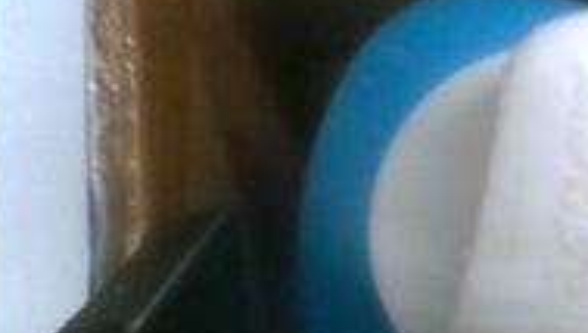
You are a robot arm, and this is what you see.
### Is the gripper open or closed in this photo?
It can't be told from this view, as the two jaws can't be clearly seen.

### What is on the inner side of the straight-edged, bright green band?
The band is blue and curved, not green and straight-edged, and a pale white surface is on its inner side.

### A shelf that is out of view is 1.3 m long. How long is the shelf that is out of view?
The shelf is 1.3 m long.

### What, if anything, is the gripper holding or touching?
Can't tell from this view

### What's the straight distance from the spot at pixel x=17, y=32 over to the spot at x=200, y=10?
approximately 19.3 centimeters

